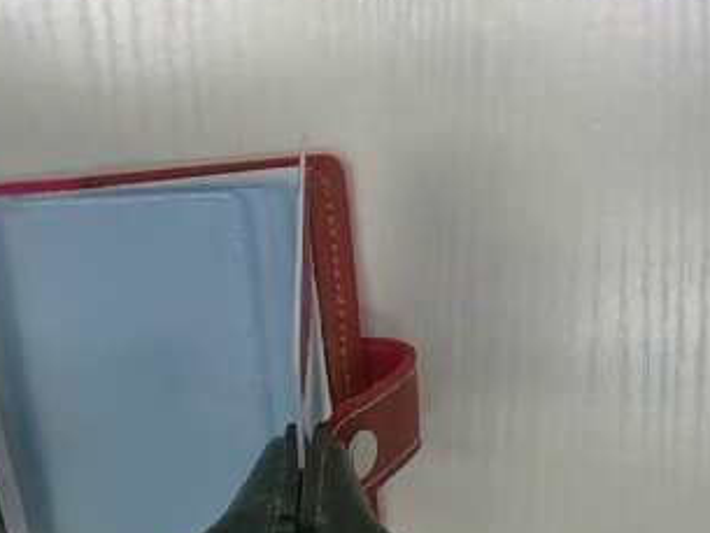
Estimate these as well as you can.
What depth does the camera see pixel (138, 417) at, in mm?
around 208 mm
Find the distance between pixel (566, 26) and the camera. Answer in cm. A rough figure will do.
around 19 cm
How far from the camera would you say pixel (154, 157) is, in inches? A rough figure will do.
around 8 in
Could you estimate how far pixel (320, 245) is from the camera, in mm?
around 197 mm
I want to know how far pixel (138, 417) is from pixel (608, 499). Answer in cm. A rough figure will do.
around 11 cm
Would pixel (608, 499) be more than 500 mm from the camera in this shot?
no
